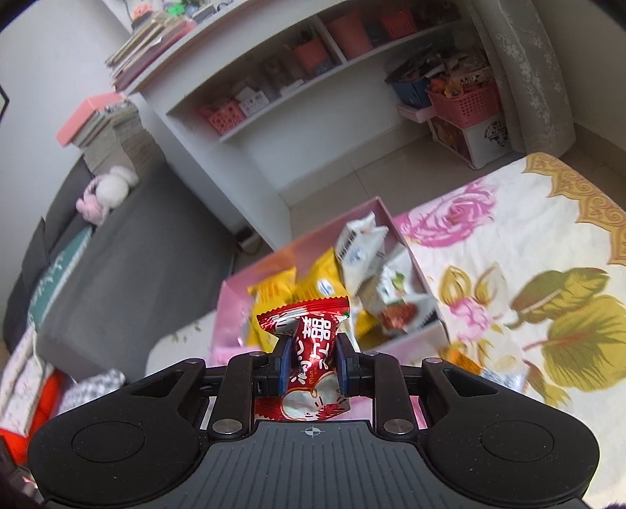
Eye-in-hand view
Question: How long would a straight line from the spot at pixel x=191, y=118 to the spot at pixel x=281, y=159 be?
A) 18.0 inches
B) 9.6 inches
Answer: A

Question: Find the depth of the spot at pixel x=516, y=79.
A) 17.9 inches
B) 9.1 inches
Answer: A

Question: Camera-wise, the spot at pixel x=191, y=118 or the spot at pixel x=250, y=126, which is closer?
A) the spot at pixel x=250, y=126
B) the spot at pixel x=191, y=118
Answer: B

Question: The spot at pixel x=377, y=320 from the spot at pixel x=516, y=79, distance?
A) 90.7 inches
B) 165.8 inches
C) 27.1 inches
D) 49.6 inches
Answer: C

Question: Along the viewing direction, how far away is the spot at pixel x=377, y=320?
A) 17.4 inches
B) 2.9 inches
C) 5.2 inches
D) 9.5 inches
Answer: D

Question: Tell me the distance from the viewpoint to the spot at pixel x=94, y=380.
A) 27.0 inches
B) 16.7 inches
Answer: B

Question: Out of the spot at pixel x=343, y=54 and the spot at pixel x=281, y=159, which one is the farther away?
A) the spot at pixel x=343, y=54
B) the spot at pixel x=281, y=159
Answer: B

